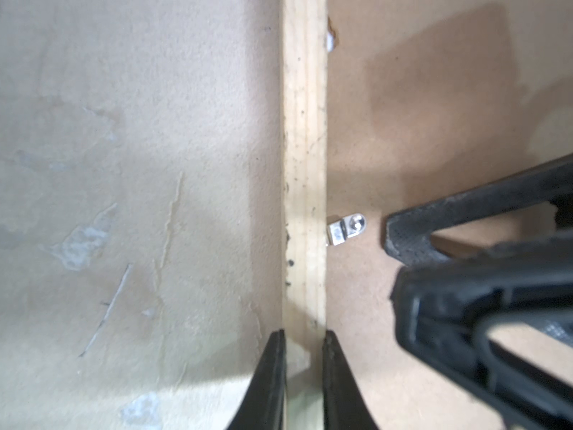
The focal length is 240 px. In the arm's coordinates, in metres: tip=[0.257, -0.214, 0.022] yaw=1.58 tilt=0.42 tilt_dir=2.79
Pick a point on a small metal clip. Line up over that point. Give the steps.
Small metal clip: at (350, 226)
Spot straight below the gripper: (300, 347)
Offset right in the image ≈ 0.022 m
Offset up in the image ≈ 0.043 m
Image right, in the arm's axes = (cos(yaw), sin(yaw)) = (cos(1.58), sin(1.58)) = (-0.009, 1.000)
Image up, in the arm's axes = (-sin(yaw), cos(yaw)) = (-1.000, -0.009)
Move = offset right × image right + offset up × image up = 0.022 × (-0.009, 1.000) + 0.043 × (-1.000, -0.009) = (-0.043, 0.022) m
Target = tip + move = (0.257, -0.214) + (-0.043, 0.022) = (0.214, -0.192) m
Length of the move = √((-0.043)² + 0.022²) = 0.048 m
Already lined up (within 0.02 m)? 0.048 ≥ 0.02, so no
